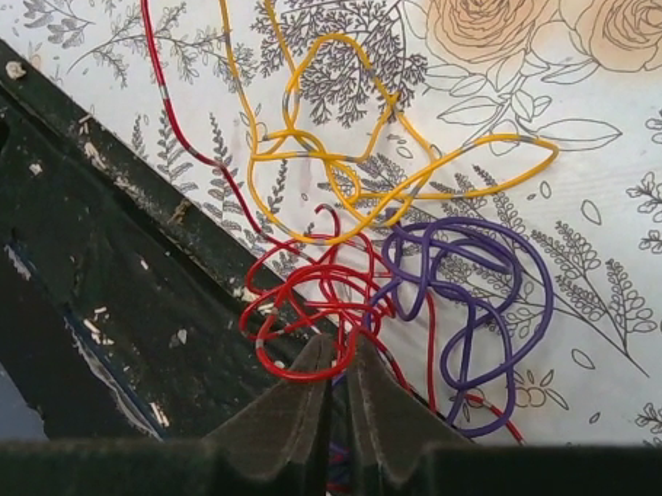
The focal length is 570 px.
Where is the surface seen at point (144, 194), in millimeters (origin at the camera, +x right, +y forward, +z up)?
(-89, 275, 25)

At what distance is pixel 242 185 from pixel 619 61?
0.423 feet

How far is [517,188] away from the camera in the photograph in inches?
6.04

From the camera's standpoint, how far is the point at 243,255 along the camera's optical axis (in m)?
0.23

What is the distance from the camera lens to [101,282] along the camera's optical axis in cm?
26.7

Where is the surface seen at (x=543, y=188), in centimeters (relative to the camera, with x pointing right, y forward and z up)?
(5.6, 14.9, 1.6)

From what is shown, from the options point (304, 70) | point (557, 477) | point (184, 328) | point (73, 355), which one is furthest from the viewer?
point (73, 355)

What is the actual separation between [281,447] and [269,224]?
130 millimetres

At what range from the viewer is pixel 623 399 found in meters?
0.13

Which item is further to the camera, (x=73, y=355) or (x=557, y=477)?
(x=73, y=355)

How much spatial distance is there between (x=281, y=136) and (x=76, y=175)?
141 mm

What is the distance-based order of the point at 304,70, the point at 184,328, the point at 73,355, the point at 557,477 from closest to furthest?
1. the point at 557,477
2. the point at 304,70
3. the point at 184,328
4. the point at 73,355

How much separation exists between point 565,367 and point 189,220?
0.17 metres

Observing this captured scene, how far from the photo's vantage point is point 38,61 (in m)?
0.31

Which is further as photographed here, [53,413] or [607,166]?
[53,413]

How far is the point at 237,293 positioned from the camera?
0.23 meters

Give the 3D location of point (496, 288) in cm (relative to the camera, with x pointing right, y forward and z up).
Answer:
(4.5, 15.4, -1.1)

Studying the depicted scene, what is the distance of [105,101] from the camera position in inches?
10.62

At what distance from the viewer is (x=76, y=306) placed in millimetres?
275

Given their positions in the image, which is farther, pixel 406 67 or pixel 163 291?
pixel 163 291

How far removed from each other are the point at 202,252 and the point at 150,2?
11.2cm

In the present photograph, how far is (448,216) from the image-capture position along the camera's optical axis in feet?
0.54

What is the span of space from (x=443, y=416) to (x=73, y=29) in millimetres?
284
